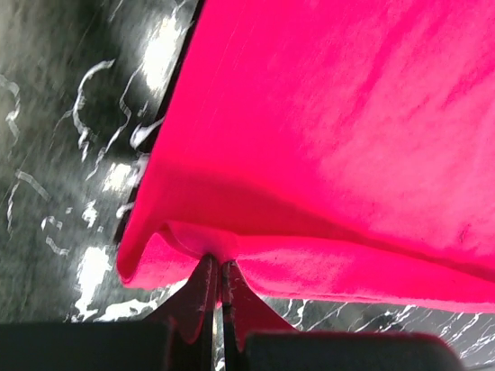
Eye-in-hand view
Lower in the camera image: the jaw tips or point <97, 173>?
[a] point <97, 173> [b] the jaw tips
b
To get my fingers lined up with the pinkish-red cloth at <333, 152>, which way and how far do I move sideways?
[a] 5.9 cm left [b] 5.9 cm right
b
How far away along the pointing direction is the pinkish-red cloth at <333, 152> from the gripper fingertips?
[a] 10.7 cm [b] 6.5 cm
b
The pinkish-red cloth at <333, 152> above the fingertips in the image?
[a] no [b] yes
b
